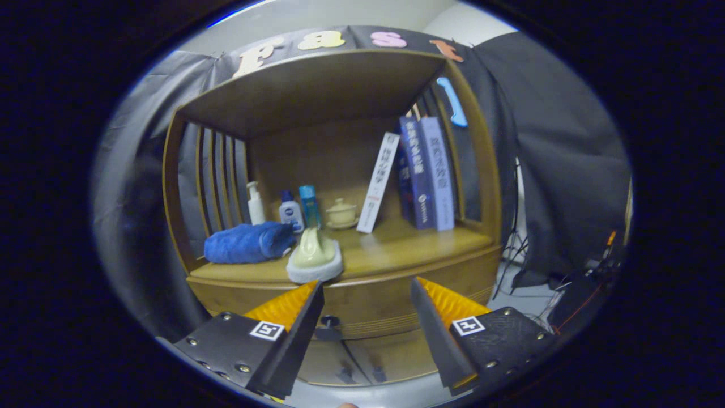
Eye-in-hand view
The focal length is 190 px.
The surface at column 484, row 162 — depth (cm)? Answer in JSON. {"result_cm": 22.6}
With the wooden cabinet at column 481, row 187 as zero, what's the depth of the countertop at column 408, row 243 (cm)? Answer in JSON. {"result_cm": 4.9}
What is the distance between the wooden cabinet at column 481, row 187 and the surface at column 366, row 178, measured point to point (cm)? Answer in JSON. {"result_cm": 36.3}
